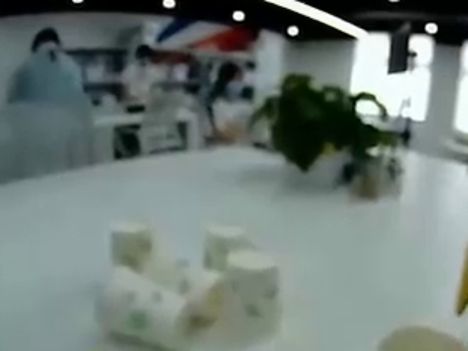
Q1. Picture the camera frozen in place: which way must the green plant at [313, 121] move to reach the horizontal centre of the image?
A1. left

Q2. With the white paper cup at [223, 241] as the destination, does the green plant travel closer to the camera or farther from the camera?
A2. closer

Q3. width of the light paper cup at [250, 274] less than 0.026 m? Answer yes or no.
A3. No.

